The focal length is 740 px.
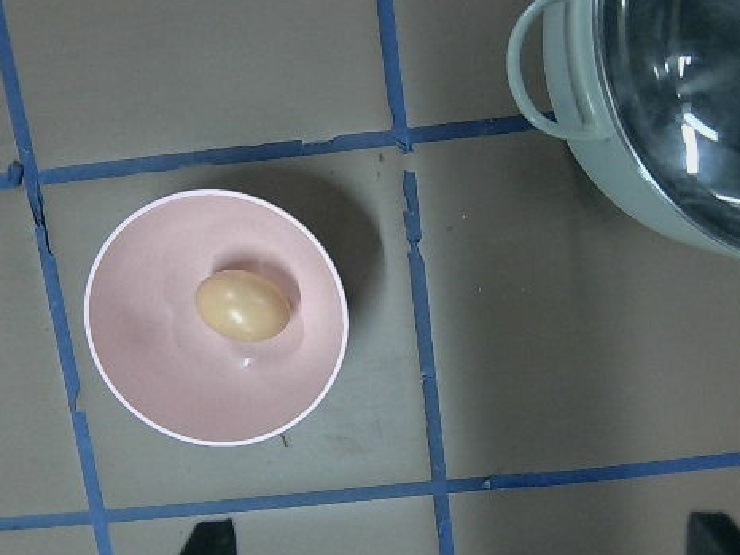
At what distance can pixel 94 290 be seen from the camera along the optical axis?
0.427m

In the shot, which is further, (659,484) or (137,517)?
(137,517)

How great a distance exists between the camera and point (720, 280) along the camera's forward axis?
46.1cm

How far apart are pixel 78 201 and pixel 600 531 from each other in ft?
1.356

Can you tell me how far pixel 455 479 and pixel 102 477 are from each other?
245 millimetres

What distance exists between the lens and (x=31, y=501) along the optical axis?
1.735ft

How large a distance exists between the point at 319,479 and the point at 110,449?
145 mm

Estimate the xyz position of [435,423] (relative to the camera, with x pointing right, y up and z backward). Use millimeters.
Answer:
(44, -99, -495)

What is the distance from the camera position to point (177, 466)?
1.692ft

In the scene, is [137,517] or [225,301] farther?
[137,517]

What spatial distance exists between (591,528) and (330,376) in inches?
8.69

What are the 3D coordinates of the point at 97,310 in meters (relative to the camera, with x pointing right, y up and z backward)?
(-0.157, -0.019, -0.434)

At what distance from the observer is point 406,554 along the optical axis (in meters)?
0.516

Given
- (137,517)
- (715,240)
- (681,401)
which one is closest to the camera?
(715,240)

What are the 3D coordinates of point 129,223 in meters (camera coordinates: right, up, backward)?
(-0.133, 0.030, -0.415)

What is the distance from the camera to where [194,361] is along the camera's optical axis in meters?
0.487

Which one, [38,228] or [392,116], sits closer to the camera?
[392,116]

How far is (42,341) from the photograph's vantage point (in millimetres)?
504

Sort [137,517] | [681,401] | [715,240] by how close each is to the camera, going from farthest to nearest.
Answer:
[137,517] → [681,401] → [715,240]

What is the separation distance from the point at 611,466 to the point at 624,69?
28.9 cm

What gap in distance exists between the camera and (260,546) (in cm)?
52.3

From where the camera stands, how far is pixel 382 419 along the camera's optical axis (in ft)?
1.633

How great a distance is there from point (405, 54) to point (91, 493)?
1.206 feet
